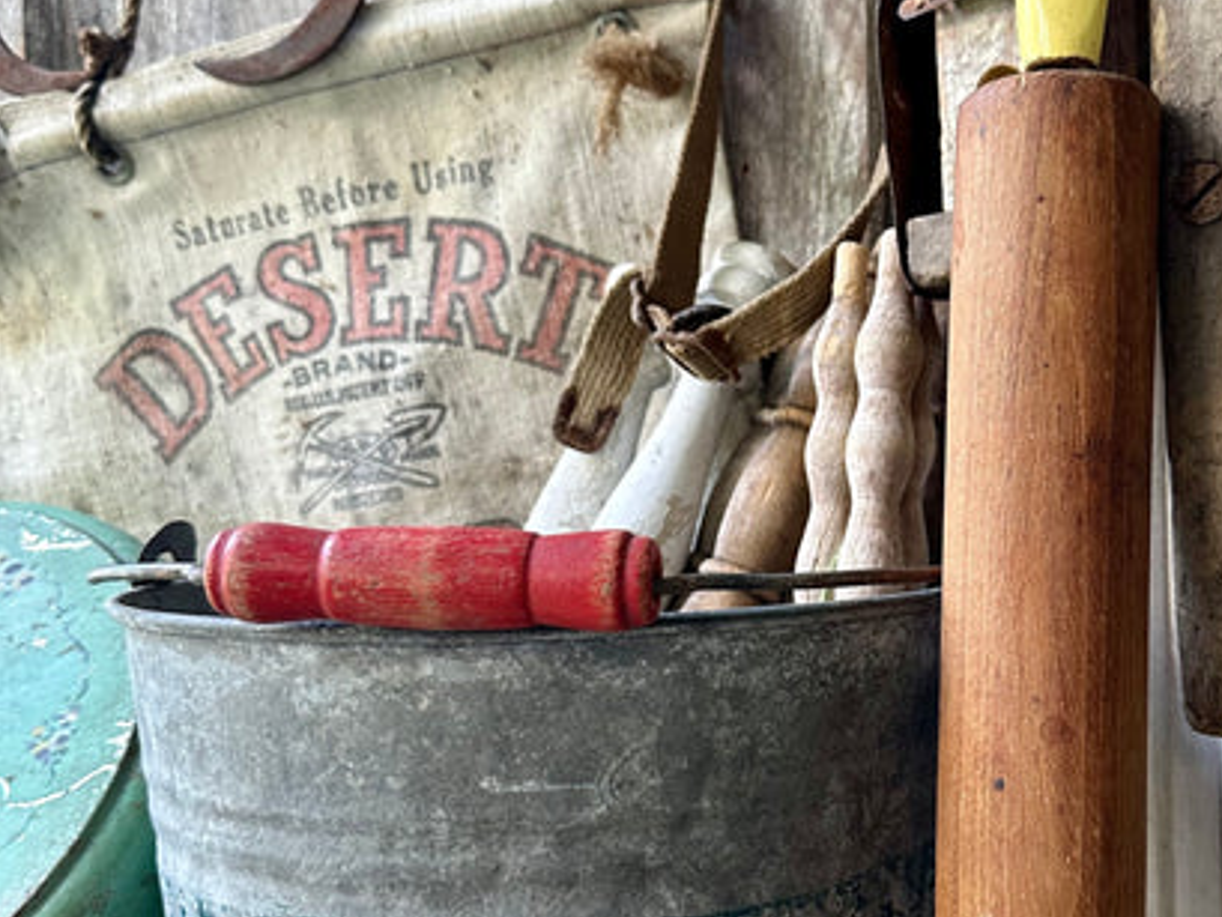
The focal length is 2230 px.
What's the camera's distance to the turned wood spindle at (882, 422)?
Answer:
Around 68.2 cm.
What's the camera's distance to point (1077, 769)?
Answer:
Around 52.7 cm.
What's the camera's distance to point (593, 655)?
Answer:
Around 54.4 cm.
